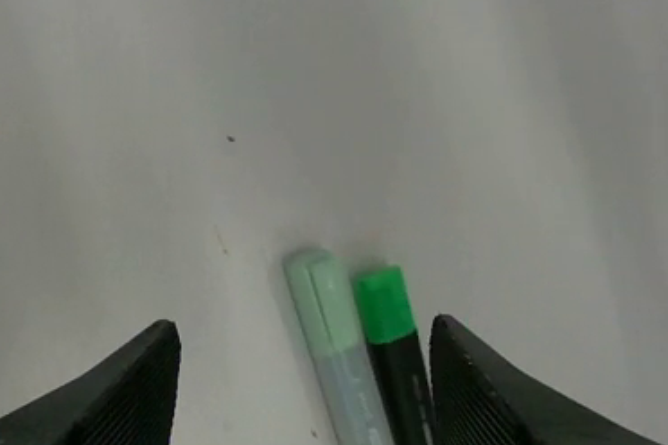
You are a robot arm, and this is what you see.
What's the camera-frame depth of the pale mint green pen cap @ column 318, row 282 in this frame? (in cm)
31.5
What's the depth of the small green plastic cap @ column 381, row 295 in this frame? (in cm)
33.4
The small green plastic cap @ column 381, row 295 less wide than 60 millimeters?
yes
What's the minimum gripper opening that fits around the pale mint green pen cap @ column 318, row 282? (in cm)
2.6
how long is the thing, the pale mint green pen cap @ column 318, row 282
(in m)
0.049
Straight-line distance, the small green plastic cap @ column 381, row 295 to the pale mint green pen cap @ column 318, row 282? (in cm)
3.6
